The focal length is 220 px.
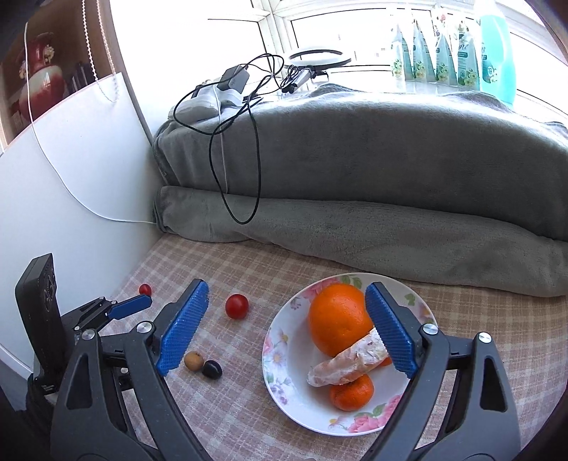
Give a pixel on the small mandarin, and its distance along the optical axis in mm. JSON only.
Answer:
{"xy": [351, 392], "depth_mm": 140}

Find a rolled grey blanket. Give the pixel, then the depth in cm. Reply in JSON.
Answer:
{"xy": [355, 227], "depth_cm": 26.3}

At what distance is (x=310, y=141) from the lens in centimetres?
25.3

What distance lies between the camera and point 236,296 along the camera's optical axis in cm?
26.7

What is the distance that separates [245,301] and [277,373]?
108mm

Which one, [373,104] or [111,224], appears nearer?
[373,104]

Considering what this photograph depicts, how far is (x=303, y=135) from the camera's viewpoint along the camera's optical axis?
253mm

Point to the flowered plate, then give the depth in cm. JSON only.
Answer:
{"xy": [284, 354], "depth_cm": 19.9}

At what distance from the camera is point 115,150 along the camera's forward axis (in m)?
0.339

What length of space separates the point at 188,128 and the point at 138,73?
22.7 centimetres

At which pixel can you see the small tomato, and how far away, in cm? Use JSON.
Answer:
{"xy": [144, 289], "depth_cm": 32.4}

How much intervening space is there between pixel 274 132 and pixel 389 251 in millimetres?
212

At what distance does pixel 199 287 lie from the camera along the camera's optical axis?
102 mm

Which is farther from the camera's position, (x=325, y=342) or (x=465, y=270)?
(x=465, y=270)

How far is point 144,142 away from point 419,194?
0.535 m

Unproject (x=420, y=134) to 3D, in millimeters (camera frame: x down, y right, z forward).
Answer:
(-94, 142, 183)

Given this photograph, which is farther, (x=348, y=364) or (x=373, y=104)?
(x=373, y=104)

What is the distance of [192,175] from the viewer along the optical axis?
412mm

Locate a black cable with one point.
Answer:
(256, 149)

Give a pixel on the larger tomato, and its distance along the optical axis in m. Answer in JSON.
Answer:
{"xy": [236, 305], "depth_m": 0.258}

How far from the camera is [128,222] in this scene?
39.8cm

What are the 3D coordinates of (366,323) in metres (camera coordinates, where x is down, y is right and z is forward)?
(0.090, 0.073, 0.173)

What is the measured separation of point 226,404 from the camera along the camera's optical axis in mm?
176
